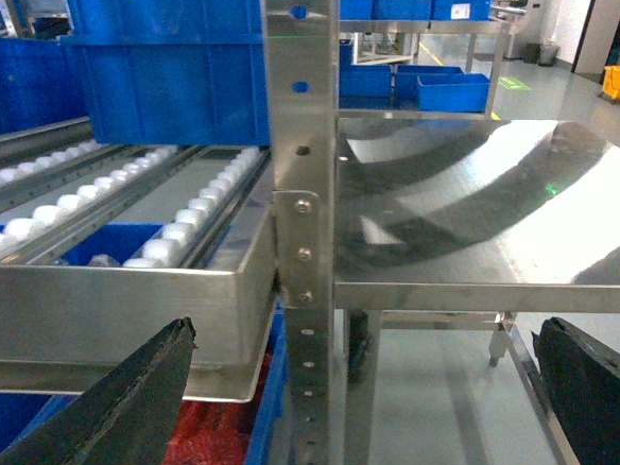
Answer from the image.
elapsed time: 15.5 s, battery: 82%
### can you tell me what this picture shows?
a shiny metal work surface beside a conveyor with rows of white rollers, with blue bins and panels around and two dark gripper fingers at the bottom edges.

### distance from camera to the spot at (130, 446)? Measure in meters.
0.073 m.

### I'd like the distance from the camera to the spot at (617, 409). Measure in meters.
0.074 m.

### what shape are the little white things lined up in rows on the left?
rounded, like small rollers

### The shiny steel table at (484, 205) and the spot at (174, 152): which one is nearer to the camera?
The shiny steel table at (484, 205).

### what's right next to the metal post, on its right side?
a shiny metal tabletop is right next to the post on its right.

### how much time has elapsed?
15.5 s

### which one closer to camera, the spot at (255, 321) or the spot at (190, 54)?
The spot at (255, 321).

